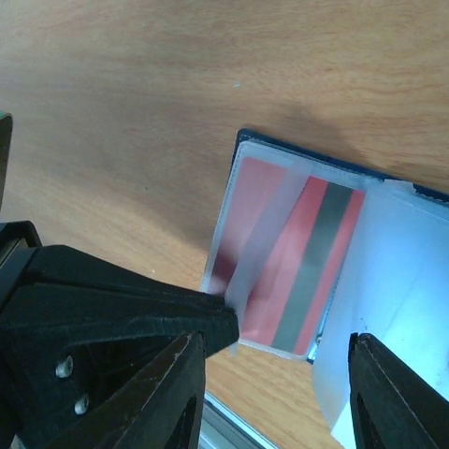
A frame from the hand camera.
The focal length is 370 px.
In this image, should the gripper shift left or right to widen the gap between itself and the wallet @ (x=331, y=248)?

left

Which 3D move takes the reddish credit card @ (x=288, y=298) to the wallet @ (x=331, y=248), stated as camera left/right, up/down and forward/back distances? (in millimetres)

right: 19 millimetres; up: 24 millimetres; back: 9 millimetres

